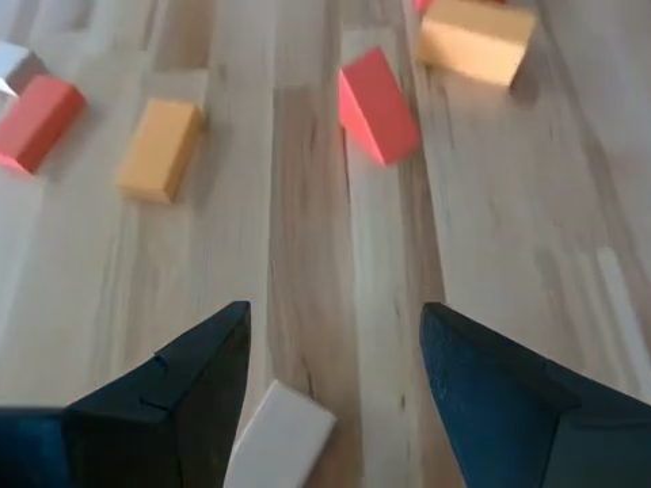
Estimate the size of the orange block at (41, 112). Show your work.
True size ≈ 6.3 cm
Edges: (3, 164), (65, 82)
Size in pixels = √((65 − 3)² + (164 − 82)²) = 103 px
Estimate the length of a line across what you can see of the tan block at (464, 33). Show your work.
True size ≈ 6.0 cm
Edges: (424, 22), (525, 51)
Size in pixels = √((525 − 424)² + (51 − 22)²) = 105 px
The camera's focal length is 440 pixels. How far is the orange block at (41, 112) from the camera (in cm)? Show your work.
Depth = focal length × true size ÷ size in pixels = 440 × 6.3 ÷ 103 = 26.9 cm
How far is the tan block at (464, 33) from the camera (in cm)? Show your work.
Depth = focal length × true size ÷ size in pixels = 440 × 6.0 ÷ 105 = 25.1 cm
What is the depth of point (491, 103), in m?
0.264
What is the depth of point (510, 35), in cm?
24.4
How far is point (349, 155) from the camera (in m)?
0.255
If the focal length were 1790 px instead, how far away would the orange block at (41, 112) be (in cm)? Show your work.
Depth = focal length × true size ÷ size in pixels = 1790 × 6.3 ÷ 103 = 109.5 cm
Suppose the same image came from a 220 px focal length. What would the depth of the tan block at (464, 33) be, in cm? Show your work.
Depth = focal length × true size ÷ size in pixels = 220 × 6.0 ÷ 105 = 12.6 cm
